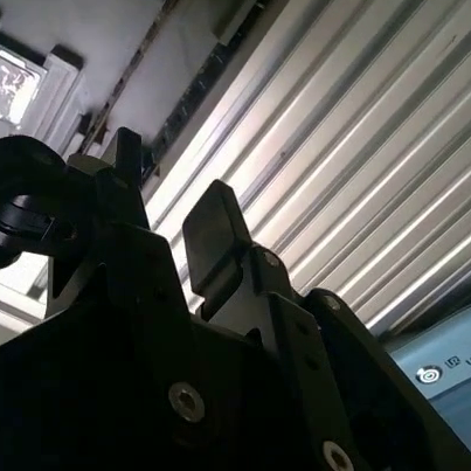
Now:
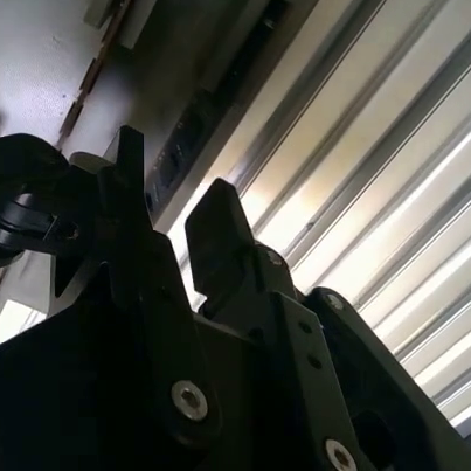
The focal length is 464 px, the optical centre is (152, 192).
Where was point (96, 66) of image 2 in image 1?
[156, 26]
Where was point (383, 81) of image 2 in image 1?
[332, 50]
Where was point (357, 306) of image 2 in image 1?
[312, 213]
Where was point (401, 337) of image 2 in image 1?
[343, 240]
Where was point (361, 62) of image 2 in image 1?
[318, 37]
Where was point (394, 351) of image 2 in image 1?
[338, 251]
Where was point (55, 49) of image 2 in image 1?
[126, 16]
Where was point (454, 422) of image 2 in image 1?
[380, 312]
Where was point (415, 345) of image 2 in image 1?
[353, 247]
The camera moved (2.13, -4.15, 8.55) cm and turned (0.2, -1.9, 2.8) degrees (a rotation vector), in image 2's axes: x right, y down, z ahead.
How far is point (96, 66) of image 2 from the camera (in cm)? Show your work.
In image 1: (156, 26)
Lens distortion: small
With the camera's turn undone = (156, 26) rotated by (-0.2, 1.9, -2.8) degrees = (163, 27)
Disparity in x = 163 - 96 = 67 px
Pixels from centre = 163 - 152 = 11 px
Depth = (focal length * move right - pixels from centre * move ahead) / disparity = (464 * 2.13 - 11 * 8.55) / 67 = (988.32 - 94.05) / 67 = 894.27 / 67 = 13.3 cm
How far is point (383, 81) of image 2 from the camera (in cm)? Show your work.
In image 1: (332, 50)
Lens distortion: small
With the camera's turn undone = (332, 50) rotated by (-0.2, 1.9, -2.8) degrees = (342, 41)
Disparity in x = 342 - 383 = -41 px
Pixels from centre = 342 - 152 = 190 px
Depth = (focal length * move right - pixels from centre * move ahead) / disparity = (464 * 2.13 - 190 * 8.55) / (-41) = (988.32 - 1624.5) / (-41) = -636.18 / (-41) = 15.5 cm
